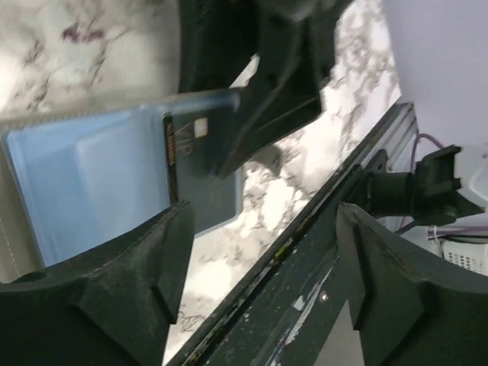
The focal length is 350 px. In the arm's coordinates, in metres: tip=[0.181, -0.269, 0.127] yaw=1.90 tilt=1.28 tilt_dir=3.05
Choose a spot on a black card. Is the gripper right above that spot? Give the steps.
Black card: pixel (192, 134)
Where the gripper would land: (120, 218)
Gap right in the image ~ 0.019 m
Gap up in the image ~ 0.050 m
Image right, in the arm's axes = (cos(yaw), sin(yaw)) = (cos(1.90), sin(1.90)) = (-0.323, 0.946)
Image up, in the arm's axes = (-sin(yaw), cos(yaw)) = (-0.946, -0.323)
Move = gap right * image right + gap up * image up = 0.019 * (-0.323, 0.946) + 0.050 * (-0.946, -0.323) = (-0.053, 0.002) m
Goal = tip + move = (0.181, -0.269) + (-0.053, 0.002) = (0.128, -0.267) m
Length of the move = sqrt((-0.053)**2 + 0.002**2) = 0.053 m
Lined up (within 0.02 m)? 0.053 >= 0.02, so no
